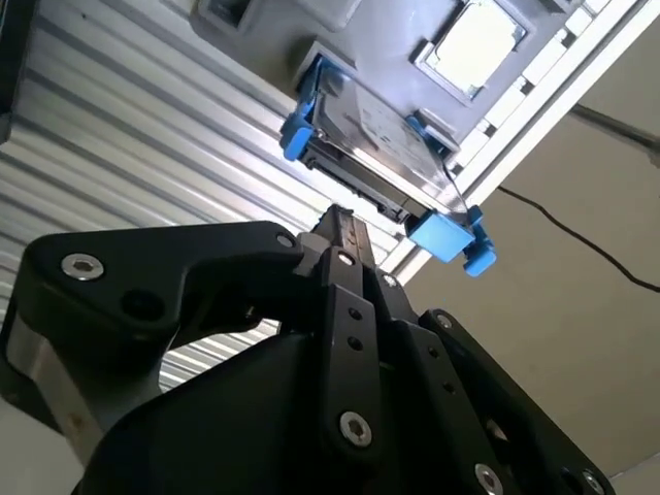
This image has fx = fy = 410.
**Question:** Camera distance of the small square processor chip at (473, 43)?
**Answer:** Approx. 27.4 cm.

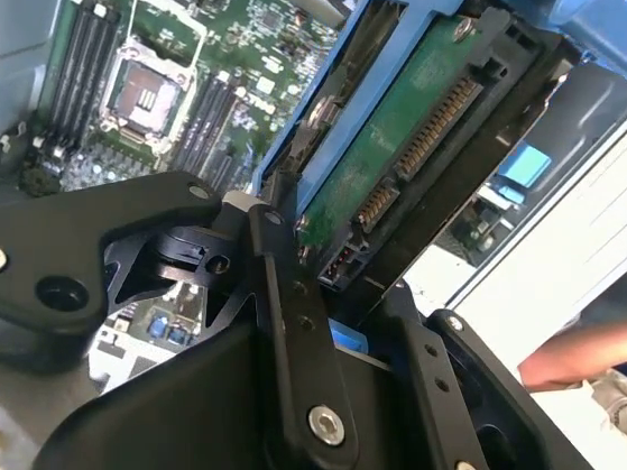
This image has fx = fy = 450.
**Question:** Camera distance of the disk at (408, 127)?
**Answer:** Approx. 10.6 cm.

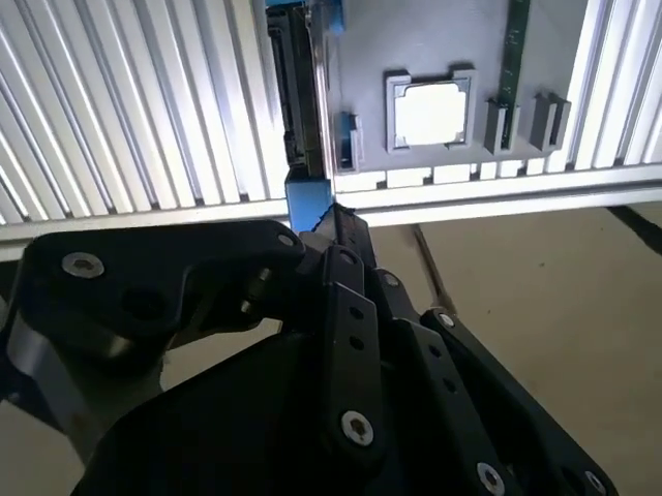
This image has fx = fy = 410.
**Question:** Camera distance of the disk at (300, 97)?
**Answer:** Approx. 16.1 cm.

